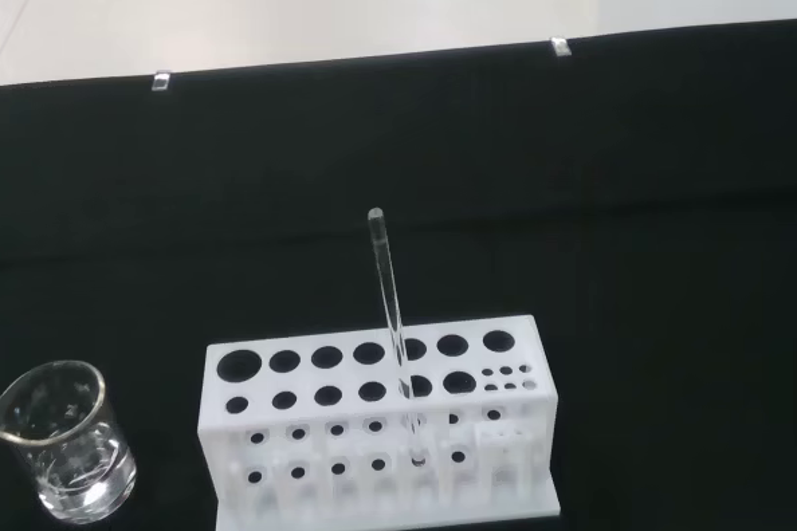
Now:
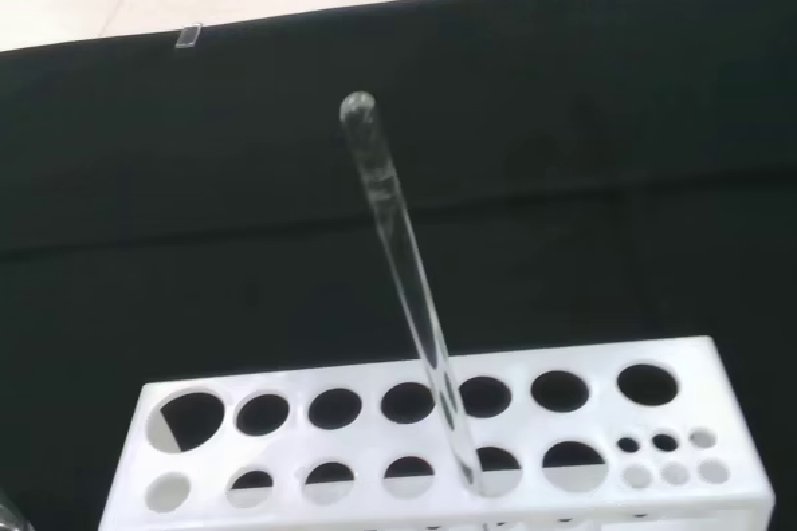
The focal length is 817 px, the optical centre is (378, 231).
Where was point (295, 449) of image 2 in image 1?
[306, 380]
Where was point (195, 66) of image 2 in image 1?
[170, 109]
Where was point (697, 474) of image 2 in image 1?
[521, 385]
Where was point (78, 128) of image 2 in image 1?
[82, 159]
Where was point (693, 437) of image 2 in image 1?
[520, 367]
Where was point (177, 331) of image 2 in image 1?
[193, 315]
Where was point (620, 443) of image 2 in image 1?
[483, 371]
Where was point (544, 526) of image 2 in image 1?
[443, 415]
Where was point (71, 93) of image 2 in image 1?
[70, 128]
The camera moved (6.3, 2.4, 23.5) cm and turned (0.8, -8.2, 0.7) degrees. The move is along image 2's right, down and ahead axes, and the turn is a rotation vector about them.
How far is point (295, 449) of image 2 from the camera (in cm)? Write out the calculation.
In image 1: (306, 380)
Lens distortion: small
Without the rotation = (306, 380) rotated by (-0.8, 8.2, -0.7) degrees = (425, 392)
Shift in x = 425 - 295 = 130 px
Pixels from centre = 425 - 378 = 47 px
Depth = (focal length * move right - pixels from centre * move ahead) / shift = (817 * 6.3 - 47 * 23.5) / 130 = (5147.1 - 1104.5) / 130 = 4042.6 / 130 = 31.1 cm
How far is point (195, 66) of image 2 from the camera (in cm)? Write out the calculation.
In image 1: (170, 109)
Lens distortion: small
Without the rotation = (170, 109) rotated by (-0.8, 8.2, -0.7) degrees = (290, 125)
Shift in x = 290 - 195 = 95 px
Pixels from centre = 290 - 378 = -88 px
Depth = (focal length * move right - pixels from centre * move ahead) / shift = (817 * 6.3 - (-88) * 23.5) / 95 = (5147.1 - (-2068)) / 95 = 7215.1 / 95 = 75.9 cm
